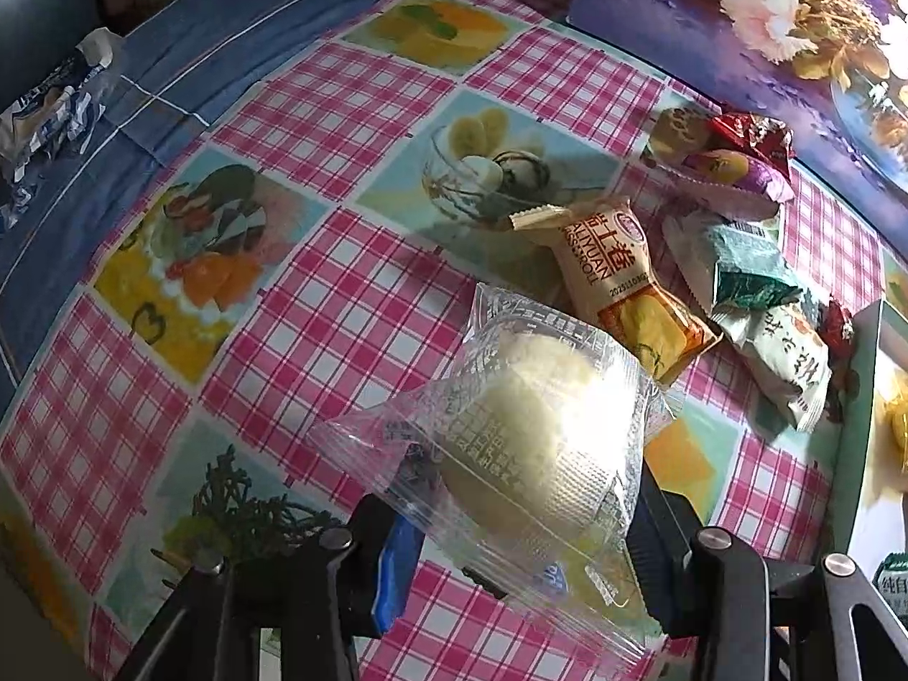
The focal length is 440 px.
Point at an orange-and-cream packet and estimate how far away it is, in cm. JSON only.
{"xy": [599, 243], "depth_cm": 18.6}
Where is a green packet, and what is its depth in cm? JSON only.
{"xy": [746, 266], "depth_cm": 20.0}
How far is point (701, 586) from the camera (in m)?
0.069
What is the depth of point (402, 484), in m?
0.090
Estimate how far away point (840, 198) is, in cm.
31.3
